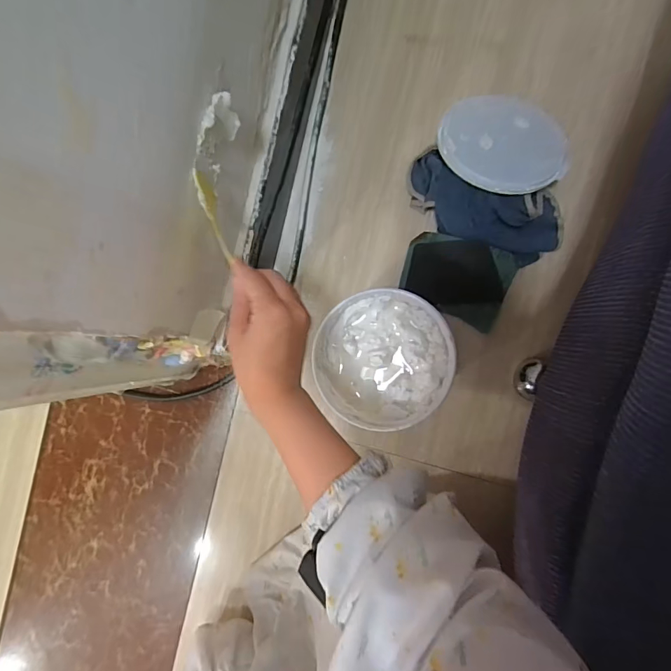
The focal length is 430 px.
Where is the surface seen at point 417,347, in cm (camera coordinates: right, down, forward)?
(9.8, 1.5, 51.5)

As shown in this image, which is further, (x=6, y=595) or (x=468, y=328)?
(x=6, y=595)

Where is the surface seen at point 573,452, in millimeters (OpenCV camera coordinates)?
(189, 93, 341)

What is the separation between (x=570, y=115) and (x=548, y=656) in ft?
1.916

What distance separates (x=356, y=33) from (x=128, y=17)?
42.2 cm

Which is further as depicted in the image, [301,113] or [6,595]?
[6,595]

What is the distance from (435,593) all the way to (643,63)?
64.2 centimetres

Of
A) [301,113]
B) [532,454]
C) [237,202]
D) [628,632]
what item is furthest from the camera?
[301,113]

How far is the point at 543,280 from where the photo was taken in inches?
21.86

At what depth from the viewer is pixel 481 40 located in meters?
0.572

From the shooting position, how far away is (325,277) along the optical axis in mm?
601

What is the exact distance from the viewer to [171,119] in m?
0.345

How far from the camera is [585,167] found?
545 mm

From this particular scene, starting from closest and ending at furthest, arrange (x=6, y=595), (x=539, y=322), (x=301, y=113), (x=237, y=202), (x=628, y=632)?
(x=628, y=632) < (x=237, y=202) < (x=539, y=322) < (x=301, y=113) < (x=6, y=595)

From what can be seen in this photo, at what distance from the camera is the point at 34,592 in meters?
0.664

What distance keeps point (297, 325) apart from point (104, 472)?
48.9 centimetres

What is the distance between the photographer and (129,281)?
34.3 centimetres

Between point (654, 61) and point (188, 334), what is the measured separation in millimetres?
642

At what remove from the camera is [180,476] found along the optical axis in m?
0.634

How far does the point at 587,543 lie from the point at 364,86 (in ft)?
1.948

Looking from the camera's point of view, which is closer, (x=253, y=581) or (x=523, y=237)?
(x=523, y=237)

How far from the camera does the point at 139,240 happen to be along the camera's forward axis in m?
0.342

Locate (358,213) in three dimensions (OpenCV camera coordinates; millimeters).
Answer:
(32, -169, 597)
